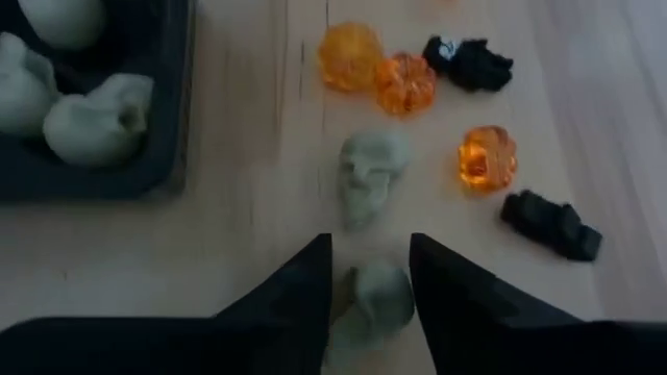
the orange ball @ x=403, y=72 physical width - 2.2 cm
the orange ball @ x=403, y=72 distance from lens - 12.4 cm
